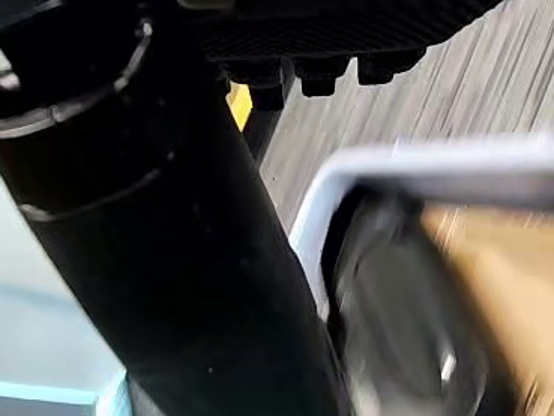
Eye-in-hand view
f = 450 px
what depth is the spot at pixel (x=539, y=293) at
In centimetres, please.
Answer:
27.9 centimetres.
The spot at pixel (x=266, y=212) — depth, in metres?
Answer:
0.069 metres.
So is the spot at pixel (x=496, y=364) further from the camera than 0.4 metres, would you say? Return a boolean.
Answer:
False
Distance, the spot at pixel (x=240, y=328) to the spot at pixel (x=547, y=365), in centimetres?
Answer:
26.1 centimetres.
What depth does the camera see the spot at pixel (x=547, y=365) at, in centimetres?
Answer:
25.9 centimetres.
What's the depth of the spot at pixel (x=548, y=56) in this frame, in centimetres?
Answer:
91.6 centimetres.
